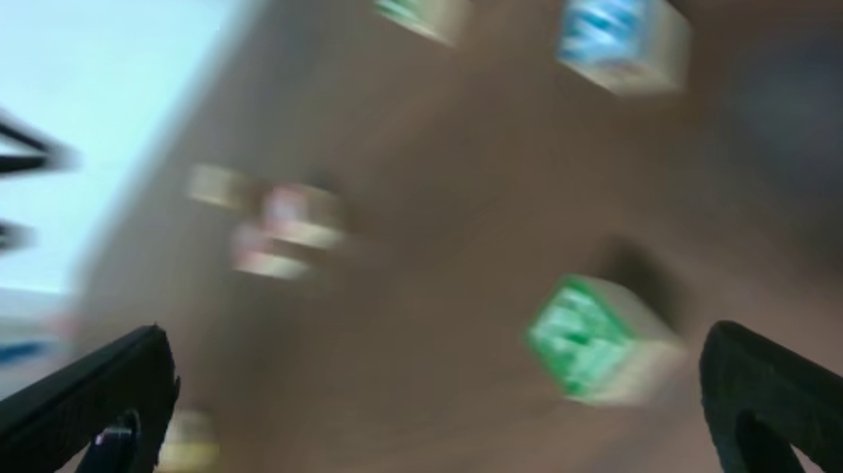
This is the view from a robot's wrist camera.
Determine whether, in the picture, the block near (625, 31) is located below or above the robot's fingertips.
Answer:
above
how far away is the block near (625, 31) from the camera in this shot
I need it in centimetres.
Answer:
19.2 cm
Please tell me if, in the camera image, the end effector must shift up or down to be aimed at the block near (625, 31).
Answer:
up
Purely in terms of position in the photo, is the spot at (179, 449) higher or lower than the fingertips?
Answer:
lower
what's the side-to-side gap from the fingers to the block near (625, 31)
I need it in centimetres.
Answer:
6.9 cm to the right
